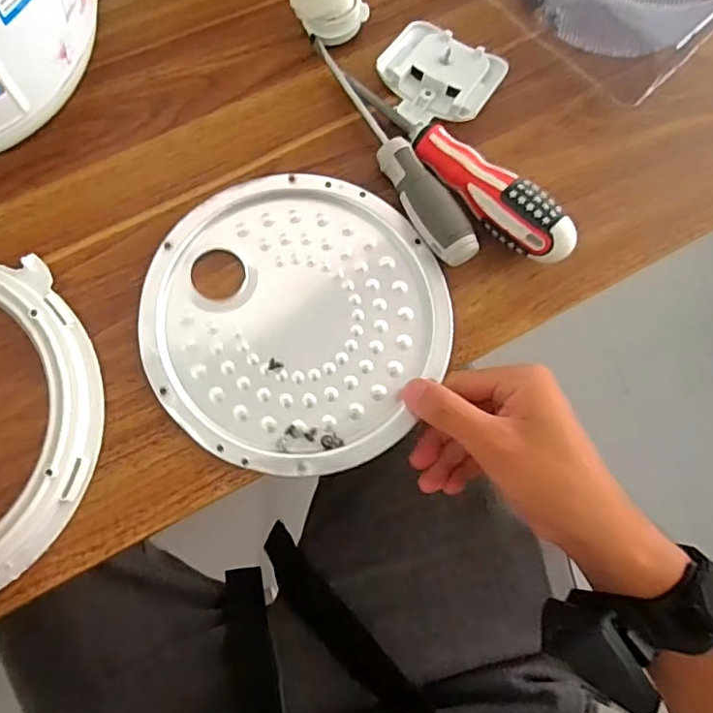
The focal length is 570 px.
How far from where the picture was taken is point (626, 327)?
1.497m

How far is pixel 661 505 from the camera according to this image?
4.952 feet

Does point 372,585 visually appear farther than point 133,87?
Yes

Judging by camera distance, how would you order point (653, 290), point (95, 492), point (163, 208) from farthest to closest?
point (653, 290) → point (163, 208) → point (95, 492)

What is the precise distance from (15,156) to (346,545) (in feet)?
1.250

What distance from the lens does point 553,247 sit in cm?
34.2

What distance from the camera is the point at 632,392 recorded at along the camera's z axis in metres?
1.519

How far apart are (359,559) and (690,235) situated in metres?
0.336

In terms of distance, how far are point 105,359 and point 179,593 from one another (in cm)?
26.9

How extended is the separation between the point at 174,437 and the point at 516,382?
0.630 ft

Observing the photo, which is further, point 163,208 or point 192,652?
point 192,652

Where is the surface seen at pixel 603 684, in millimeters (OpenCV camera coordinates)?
(122, 164, 314)

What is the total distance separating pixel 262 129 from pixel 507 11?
201mm

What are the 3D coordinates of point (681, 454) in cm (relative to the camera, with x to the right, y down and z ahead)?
(76.3, 22.7, 146.7)

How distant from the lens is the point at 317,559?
48.6 cm

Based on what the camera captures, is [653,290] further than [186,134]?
Yes

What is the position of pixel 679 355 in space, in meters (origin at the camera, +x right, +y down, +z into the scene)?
(0.751, -0.010, 1.436)

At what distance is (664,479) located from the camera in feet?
4.915

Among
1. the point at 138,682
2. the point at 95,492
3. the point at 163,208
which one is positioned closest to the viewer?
the point at 95,492

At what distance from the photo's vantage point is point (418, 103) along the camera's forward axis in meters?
0.384

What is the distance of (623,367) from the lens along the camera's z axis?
152.4 cm

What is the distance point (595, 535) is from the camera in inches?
12.02

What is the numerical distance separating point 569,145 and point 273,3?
0.228 m
